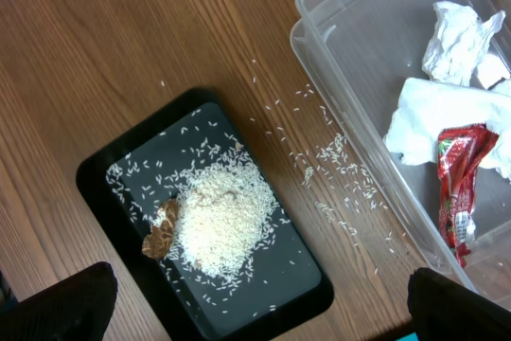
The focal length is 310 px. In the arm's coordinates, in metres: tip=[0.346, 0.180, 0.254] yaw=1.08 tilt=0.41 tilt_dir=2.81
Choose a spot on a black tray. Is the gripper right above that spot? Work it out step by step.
Black tray: pixel (289, 284)
Spot straight below the gripper: (279, 189)
Offset right in the image ~ 0.014 m
Offset up in the image ~ -0.113 m
Image right, in the arm's axes = (cos(yaw), sin(yaw)) = (cos(1.08), sin(1.08)) = (0.471, 0.882)
Image up, in the arm's axes = (-sin(yaw), cos(yaw)) = (-0.882, 0.471)
Move = offset right * image right + offset up * image up = 0.014 * (0.471, 0.882) + (-0.113) * (-0.882, 0.471) = (0.106, -0.041) m
Target = tip + move = (0.346, 0.180) + (0.106, -0.041) = (0.452, 0.139) m
Length of the move = sqrt(0.106**2 + (-0.041)**2) = 0.114 m
Lined up (within 0.02 m)? 0.114 >= 0.02, so no
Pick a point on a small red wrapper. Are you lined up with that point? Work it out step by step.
Small red wrapper: pixel (466, 143)
Spot straight below the gripper: (279, 189)
Offset right in the image ~ 0.182 m
Offset up in the image ~ 0.052 m
Image right, in the arm's axes = (cos(yaw), sin(yaw)) = (cos(1.08), sin(1.08)) = (0.471, 0.882)
Image up, in the arm's axes = (-sin(yaw), cos(yaw)) = (-0.882, 0.471)
Move = offset right * image right + offset up * image up = 0.182 * (0.471, 0.882) + 0.052 * (-0.882, 0.471) = (0.040, 0.185) m
Target = tip + move = (0.346, 0.180) + (0.040, 0.185) = (0.386, 0.365) m
Length of the move = sqrt(0.040**2 + 0.185**2) = 0.189 m
Lined up (within 0.02 m)? 0.189 >= 0.02, so no
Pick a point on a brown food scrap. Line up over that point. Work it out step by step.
Brown food scrap: pixel (156, 242)
Spot straight below the gripper: (279, 189)
Offset right in the image ~ -0.137 m
Offset up in the image ~ -0.061 m
Image right, in the arm's axes = (cos(yaw), sin(yaw)) = (cos(1.08), sin(1.08)) = (0.471, 0.882)
Image up, in the arm's axes = (-sin(yaw), cos(yaw)) = (-0.882, 0.471)
Move = offset right * image right + offset up * image up = -0.137 * (0.471, 0.882) + (-0.061) * (-0.882, 0.471) = (-0.011, -0.150) m
Target = tip + move = (0.346, 0.180) + (-0.011, -0.150) = (0.335, 0.030) m
Length of the move = sqrt((-0.011)**2 + (-0.150)**2) = 0.150 m
Already lined up (within 0.02 m)? 0.150 >= 0.02, so no
